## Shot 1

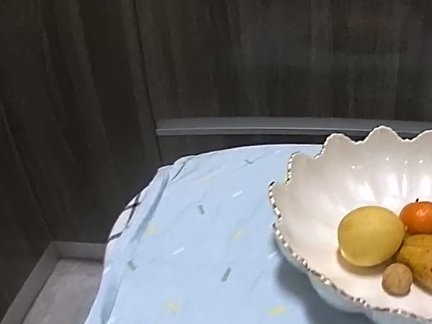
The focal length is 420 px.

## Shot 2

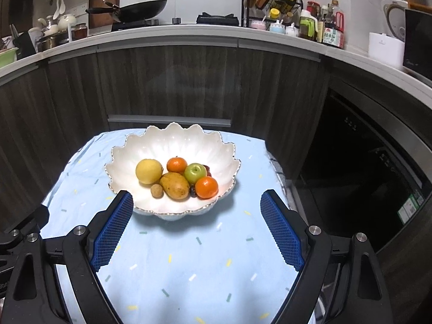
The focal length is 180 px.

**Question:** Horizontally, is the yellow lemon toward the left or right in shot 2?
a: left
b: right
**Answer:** a

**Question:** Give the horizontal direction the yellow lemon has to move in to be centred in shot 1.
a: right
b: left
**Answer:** b

